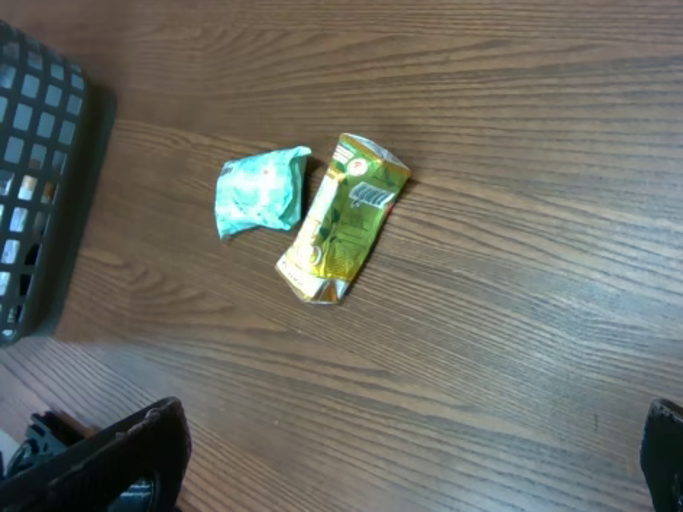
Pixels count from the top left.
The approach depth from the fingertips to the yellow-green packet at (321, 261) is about 25.9 cm.
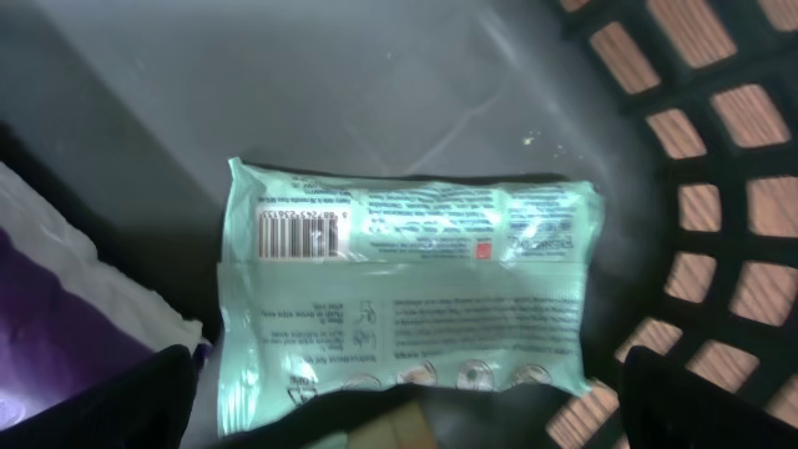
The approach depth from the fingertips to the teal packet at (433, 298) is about 5.2 cm.
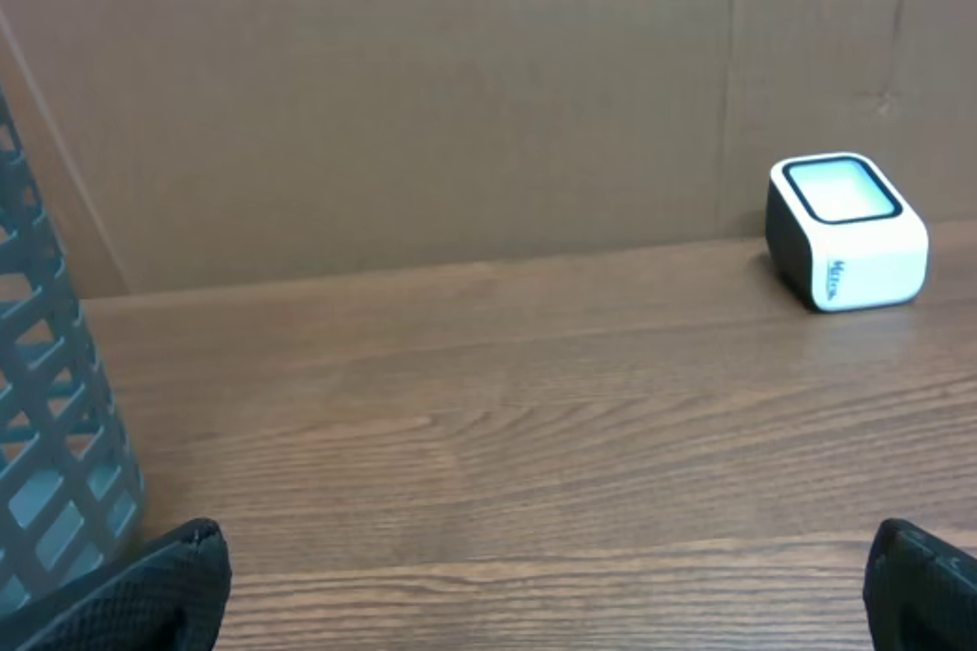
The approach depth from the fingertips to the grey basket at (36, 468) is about 11.3 cm.
